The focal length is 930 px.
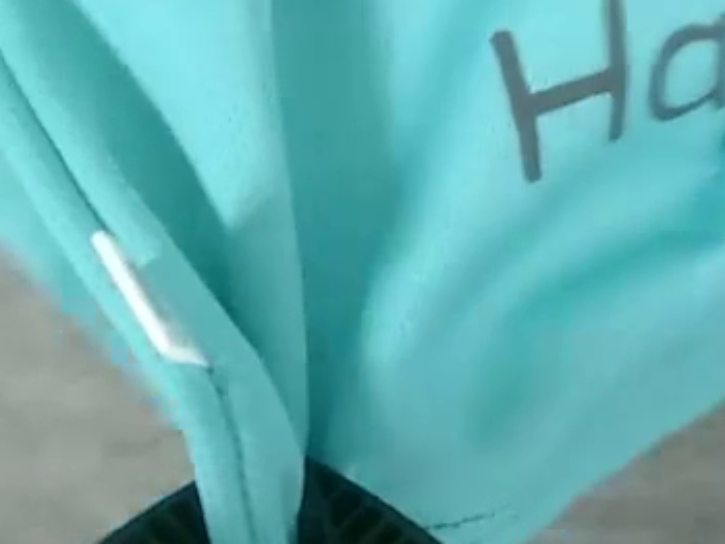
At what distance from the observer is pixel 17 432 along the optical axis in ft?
0.653

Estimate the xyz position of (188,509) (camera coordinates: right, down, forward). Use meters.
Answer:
(-0.022, 0.030, 0.115)

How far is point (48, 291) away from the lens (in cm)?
18.3

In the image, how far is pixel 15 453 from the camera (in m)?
0.201

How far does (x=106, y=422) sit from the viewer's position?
0.640ft

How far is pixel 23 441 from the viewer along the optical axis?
0.655ft

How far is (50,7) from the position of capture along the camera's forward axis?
0.119 meters

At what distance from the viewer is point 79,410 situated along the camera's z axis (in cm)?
19.5

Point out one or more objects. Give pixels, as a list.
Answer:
- teal shirt (495, 248)

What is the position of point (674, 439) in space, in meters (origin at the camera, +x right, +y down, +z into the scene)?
(0.060, 0.032, 0.180)

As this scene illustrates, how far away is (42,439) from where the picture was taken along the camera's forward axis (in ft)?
0.653
